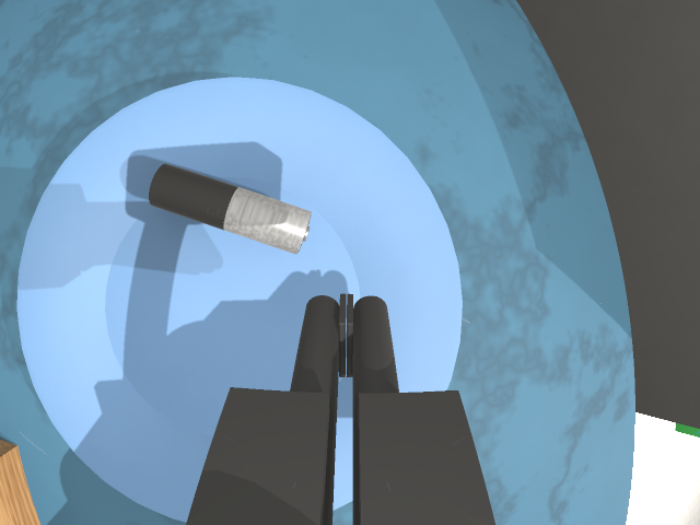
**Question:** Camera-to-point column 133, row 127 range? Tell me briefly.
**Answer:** It's roughly 12.6 cm from the lens.

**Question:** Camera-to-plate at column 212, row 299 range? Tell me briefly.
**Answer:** It's roughly 14.1 cm from the lens.

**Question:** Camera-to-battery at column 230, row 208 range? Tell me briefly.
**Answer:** It's roughly 12.5 cm from the lens.

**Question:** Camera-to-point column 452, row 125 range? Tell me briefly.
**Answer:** It's roughly 17.9 cm from the lens.

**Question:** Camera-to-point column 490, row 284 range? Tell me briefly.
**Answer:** It's roughly 17.7 cm from the lens.

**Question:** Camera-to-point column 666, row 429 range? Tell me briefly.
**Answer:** It's roughly 113.5 cm from the lens.

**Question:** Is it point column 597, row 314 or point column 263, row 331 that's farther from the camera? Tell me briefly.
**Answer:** Point column 597, row 314 is farther.

